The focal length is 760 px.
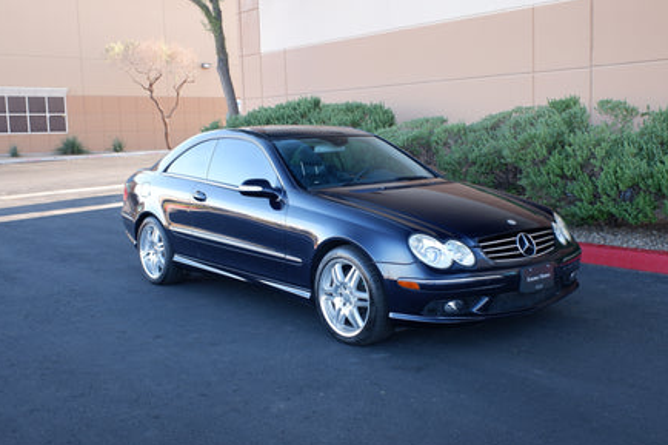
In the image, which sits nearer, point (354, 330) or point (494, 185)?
point (354, 330)

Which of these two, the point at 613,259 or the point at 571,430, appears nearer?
the point at 571,430

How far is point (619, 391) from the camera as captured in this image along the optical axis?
4.31 m

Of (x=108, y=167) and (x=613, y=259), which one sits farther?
(x=108, y=167)

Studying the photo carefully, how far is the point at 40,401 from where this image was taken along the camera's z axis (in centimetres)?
444

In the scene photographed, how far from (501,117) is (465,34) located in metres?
2.82

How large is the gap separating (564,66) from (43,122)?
109 ft

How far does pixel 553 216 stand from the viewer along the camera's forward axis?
5.88 metres

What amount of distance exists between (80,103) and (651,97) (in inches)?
1372

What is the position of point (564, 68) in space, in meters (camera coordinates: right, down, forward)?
(3.30, -2.21, 10.93)

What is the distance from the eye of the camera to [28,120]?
38.3 m

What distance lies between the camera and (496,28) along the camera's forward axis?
467 inches

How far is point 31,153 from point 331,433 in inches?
1490

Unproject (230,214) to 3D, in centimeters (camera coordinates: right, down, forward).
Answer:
(-86, -6, 638)

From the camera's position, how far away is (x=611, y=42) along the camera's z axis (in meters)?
10.3

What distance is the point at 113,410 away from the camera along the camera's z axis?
14.0ft

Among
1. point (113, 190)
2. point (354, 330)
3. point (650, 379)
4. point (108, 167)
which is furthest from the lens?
point (108, 167)

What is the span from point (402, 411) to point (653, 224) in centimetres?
554

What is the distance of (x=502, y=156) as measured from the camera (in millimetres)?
9340

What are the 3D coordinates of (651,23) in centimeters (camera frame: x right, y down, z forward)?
(414, -258, 989)

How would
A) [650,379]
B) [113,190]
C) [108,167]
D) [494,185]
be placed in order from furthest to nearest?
[108,167], [113,190], [494,185], [650,379]

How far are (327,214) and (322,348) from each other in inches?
37.9

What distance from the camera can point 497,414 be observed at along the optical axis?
404 centimetres
